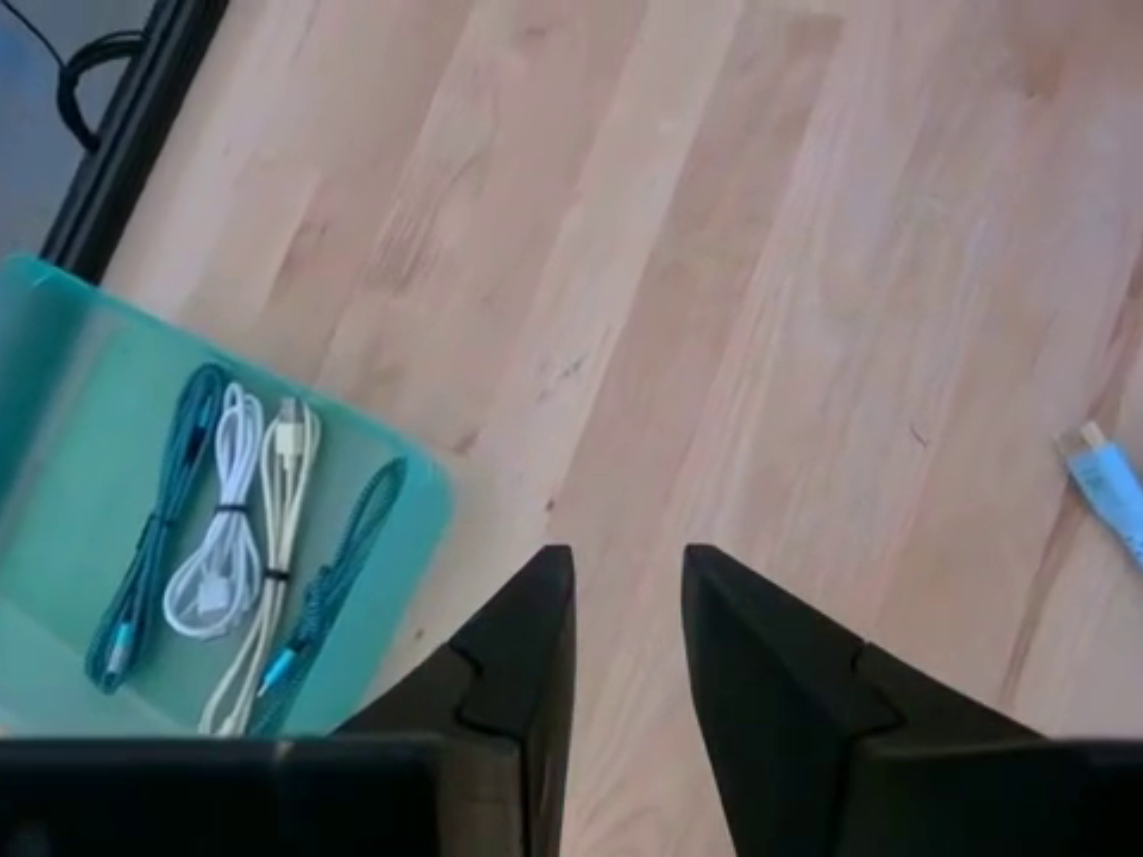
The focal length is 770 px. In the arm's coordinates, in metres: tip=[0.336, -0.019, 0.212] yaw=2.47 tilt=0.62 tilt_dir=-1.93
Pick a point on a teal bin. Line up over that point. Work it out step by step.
Teal bin: pixel (3, 515)
Where the gripper would land: (692, 603)
Error right in the image ≈ -0.378 m
Error up in the image ≈ 0.051 m
Image right, in the arm's axes = (cos(yaw), sin(yaw)) = (cos(2.47), sin(2.47)) = (-0.783, 0.622)
Image up, in the arm's axes = (-sin(yaw), cos(yaw)) = (-0.622, -0.783)
Move = error right · image right + error up · image up = -0.378 · (-0.783, 0.622) + 0.051 · (-0.622, -0.783) = (0.264, -0.275) m
New position = tip + move = (0.336, -0.019) + (0.264, -0.275) = (0.600, -0.294) m
Distance to move = √(0.264² + (-0.275)²) = 0.381 m
Lined up to begin with (within 0.02 m)? 0.381 ≥ 0.02, so no
